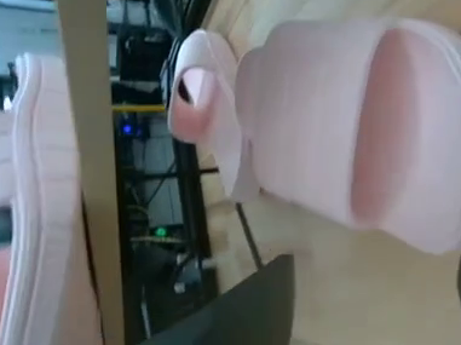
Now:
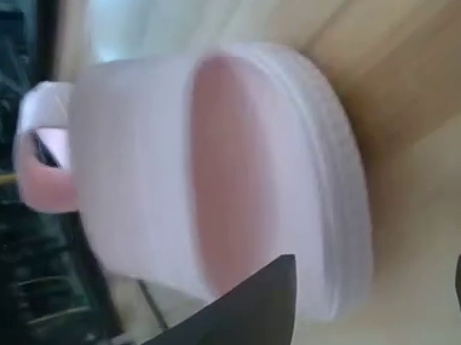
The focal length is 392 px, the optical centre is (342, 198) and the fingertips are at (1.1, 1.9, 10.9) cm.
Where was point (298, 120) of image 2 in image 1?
out of view
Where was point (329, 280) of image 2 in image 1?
out of view
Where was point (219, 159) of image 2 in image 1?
[379, 108]
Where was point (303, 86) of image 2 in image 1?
out of view
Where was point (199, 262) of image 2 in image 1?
[349, 190]
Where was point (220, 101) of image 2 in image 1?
[390, 63]
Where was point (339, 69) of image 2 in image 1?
out of view
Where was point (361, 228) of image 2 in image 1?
out of view
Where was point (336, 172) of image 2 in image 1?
out of view
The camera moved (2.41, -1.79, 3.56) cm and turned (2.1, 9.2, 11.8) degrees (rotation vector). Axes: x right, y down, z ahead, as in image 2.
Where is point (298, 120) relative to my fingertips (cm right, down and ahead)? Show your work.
Same point in image 1: out of view, so can't triangulate
Depth by eye ≈ 11.9 cm
Right of the camera = (x - centre x) · depth / focal length = (298 - 342) · 11.9 / 392 = -1.3 cm
Down from the camera = (y - centre y) · depth / focal length = (120 - 198) · 11.9 / 392 = -2.4 cm
Offset = (right, down, depth) - fingertips = (-1.3, -2.4, 11.9) - (1.1, 1.9, 10.9) = (-2.4, -4.3, 1.0) cm
Between the fingers? no
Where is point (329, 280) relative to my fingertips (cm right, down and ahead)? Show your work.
Same point in image 1: out of view, so can't triangulate
Depth by eye ≈ 12.0 cm
Right of the camera = (x - centre x) · depth / focal length = (329 - 342) · 12.0 / 392 = -0.4 cm
Down from the camera = (y - centre y) · depth / focal length = (280 - 198) · 12.0 / 392 = 2.5 cm
Offset = (right, down, depth) - fingertips = (-0.4, 2.5, 12.0) - (1.1, 1.9, 10.9) = (-1.5, 0.6, 1.1) cm
Between the fingers? maybe
